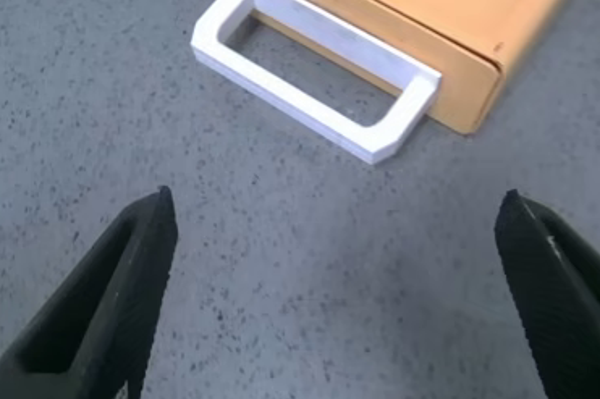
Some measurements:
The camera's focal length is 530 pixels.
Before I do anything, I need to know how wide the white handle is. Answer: Approx. 6.2 centimetres
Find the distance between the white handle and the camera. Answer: Approx. 29.1 centimetres
